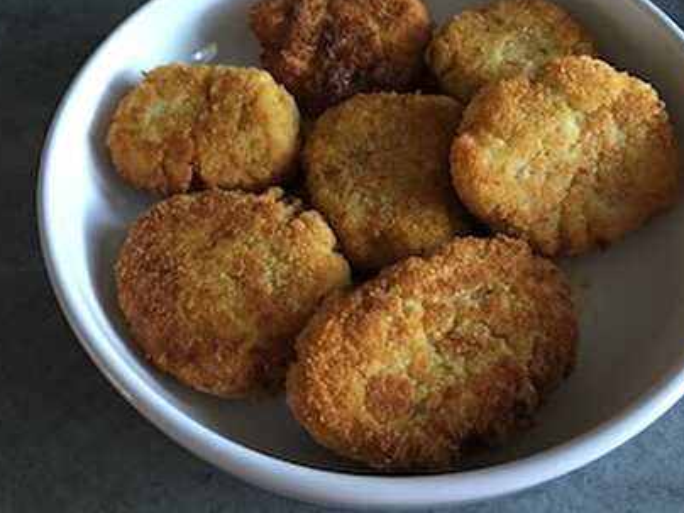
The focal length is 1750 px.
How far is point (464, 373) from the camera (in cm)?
47.1
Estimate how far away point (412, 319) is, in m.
0.475
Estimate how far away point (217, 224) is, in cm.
50.9
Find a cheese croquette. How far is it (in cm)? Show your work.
Location: (434, 354)
Endpoints: (298, 419), (569, 293)
Span in the image = √((569 − 298)² + (419 − 293)²) = 299 px
Physical span ≈ 8.0 cm
Distance from the camera = focal length × physical span / span in the image = 1750 × 8.0 / 299 = 46.8 cm
